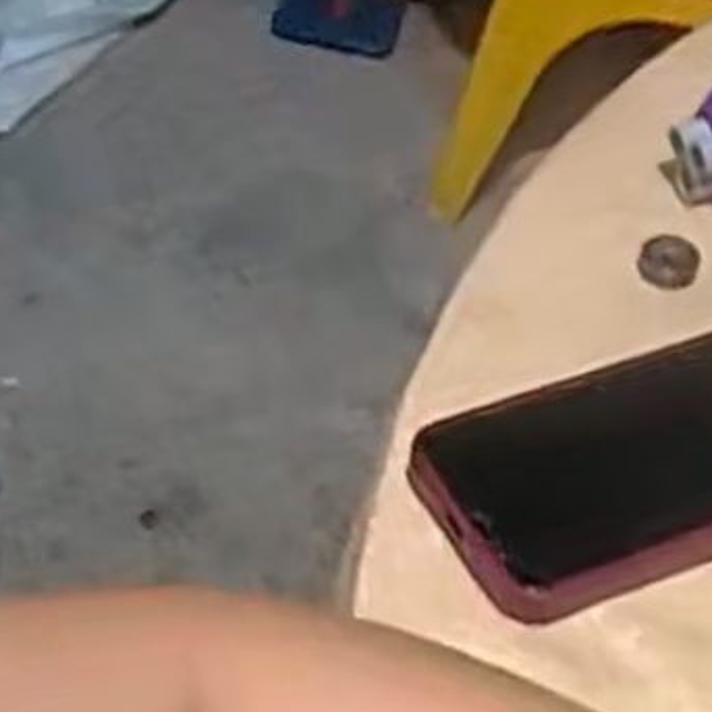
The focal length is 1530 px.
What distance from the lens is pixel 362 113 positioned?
6.097 ft

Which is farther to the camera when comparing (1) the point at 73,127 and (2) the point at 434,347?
(1) the point at 73,127

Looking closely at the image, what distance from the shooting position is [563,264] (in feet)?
1.889

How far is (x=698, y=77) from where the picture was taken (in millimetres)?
631

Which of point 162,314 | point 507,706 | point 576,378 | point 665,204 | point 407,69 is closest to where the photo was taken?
point 507,706

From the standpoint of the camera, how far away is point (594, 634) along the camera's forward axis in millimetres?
455

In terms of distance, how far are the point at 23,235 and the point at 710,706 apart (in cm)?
129.3

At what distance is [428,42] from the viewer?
191.2 cm

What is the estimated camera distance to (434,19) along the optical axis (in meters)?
1.966

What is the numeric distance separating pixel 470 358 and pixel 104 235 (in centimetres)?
117.6

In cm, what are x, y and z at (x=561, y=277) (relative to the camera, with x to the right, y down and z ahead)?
(7.6, -2.9, 57.0)

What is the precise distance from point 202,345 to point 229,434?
0.138m

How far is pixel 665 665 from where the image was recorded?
446 mm

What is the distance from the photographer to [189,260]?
1.664 metres

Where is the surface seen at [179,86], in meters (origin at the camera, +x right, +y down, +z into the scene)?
(-0.214, -0.327, 1.839)

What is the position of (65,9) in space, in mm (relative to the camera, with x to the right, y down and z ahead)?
(-353, -421, 1834)

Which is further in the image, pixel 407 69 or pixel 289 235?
pixel 407 69

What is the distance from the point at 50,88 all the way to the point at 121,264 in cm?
27.7

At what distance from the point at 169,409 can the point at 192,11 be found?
24.66 inches

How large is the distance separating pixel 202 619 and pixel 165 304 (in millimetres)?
1236

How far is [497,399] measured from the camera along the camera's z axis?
50.8cm

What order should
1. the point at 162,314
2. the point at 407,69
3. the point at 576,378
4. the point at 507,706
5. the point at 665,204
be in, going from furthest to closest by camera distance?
the point at 407,69, the point at 162,314, the point at 665,204, the point at 576,378, the point at 507,706

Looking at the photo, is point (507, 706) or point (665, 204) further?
point (665, 204)
